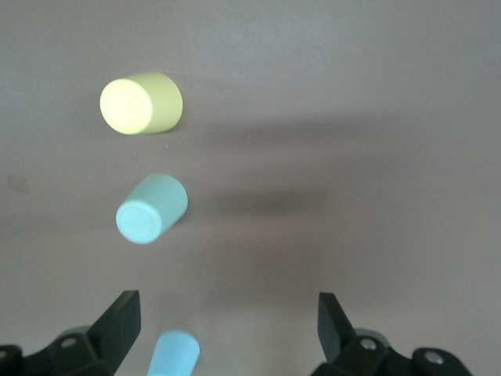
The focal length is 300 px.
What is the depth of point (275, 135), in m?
0.39
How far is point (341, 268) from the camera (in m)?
0.45
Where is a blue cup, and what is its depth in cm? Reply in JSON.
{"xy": [174, 356], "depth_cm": 46.9}
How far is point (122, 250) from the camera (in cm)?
46.6
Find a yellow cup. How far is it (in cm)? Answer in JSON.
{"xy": [142, 104], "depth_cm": 31.1}
